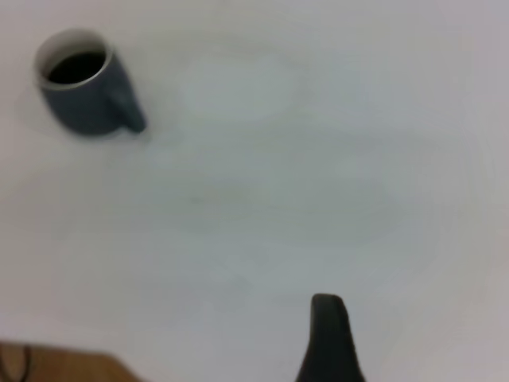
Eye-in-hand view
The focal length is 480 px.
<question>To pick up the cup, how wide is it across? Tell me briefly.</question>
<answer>It's about 3.5 in across.</answer>
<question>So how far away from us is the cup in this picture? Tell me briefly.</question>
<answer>About 19.5 in from the camera.</answer>
